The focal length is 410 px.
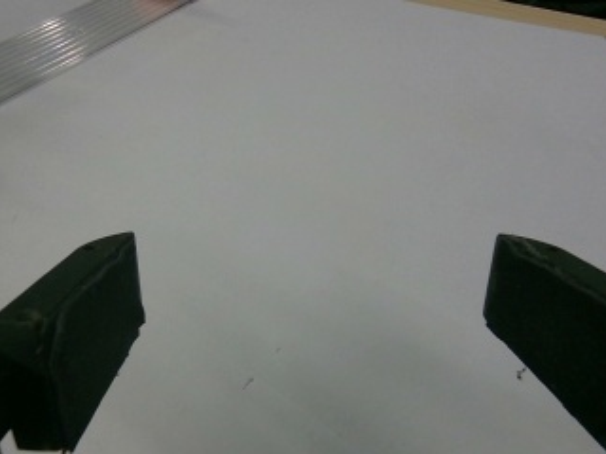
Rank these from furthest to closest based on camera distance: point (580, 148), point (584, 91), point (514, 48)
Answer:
point (514, 48) → point (584, 91) → point (580, 148)

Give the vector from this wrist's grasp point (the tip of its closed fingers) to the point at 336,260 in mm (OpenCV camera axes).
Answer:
(15, 11, 100)

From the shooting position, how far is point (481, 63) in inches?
12.97

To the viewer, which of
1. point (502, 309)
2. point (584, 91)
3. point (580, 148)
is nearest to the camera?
point (502, 309)

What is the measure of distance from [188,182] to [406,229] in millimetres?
131

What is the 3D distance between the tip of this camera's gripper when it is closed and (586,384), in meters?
0.07

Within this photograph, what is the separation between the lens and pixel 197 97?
1.001 ft

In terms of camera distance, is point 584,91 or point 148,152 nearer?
point 148,152

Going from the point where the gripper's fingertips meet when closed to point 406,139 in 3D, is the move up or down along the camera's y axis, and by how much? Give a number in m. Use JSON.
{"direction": "up", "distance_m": 0.064}

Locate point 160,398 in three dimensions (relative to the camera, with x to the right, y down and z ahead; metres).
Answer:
(-0.060, 0.072, 0.168)

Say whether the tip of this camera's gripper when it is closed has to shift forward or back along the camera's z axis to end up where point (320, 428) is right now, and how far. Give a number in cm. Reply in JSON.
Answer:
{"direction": "forward", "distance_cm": 4.9}

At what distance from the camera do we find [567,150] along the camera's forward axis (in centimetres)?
26.5

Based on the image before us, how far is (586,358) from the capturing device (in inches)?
2.83

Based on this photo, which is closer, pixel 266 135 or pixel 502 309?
pixel 502 309

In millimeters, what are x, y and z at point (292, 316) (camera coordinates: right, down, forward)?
(-5, 42, 193)

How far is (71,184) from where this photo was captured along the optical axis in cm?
24.8

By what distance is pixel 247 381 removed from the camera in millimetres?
173

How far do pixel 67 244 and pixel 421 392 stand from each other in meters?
0.19

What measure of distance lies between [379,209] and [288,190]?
54 millimetres

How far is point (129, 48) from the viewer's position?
13.98 inches

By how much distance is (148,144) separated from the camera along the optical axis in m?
0.27

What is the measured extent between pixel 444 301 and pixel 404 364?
38 mm

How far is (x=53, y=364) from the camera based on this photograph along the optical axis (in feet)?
0.19

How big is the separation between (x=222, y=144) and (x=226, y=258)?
92 mm

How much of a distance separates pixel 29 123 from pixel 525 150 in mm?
341

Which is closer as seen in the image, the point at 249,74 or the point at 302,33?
the point at 249,74

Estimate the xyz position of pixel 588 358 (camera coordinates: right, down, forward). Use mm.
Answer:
(47, 22, 72)
